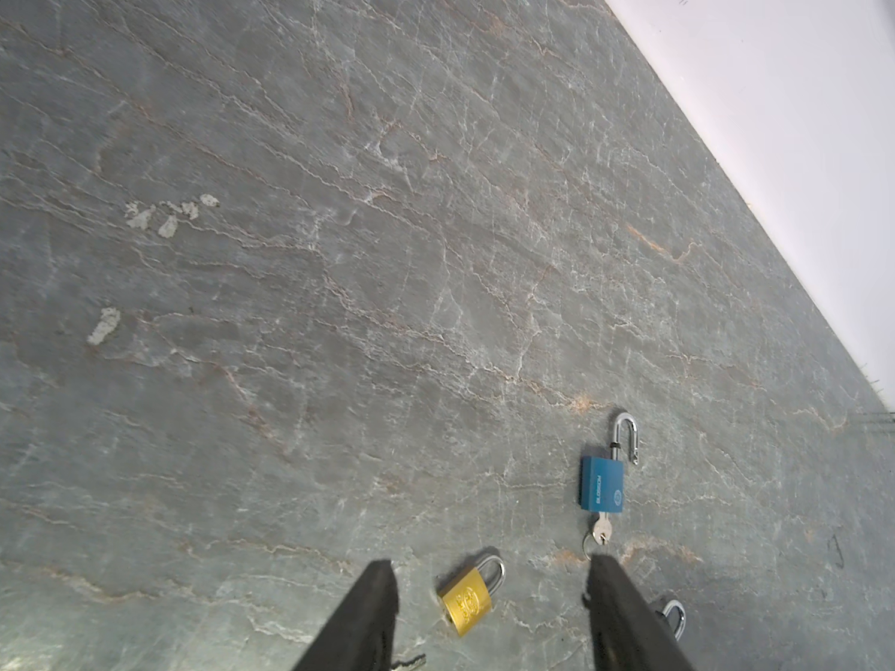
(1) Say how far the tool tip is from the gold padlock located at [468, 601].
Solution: It measures 6.0 inches.
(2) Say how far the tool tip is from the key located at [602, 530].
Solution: It measures 8.7 inches.
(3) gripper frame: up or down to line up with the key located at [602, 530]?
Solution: The gripper should go down.
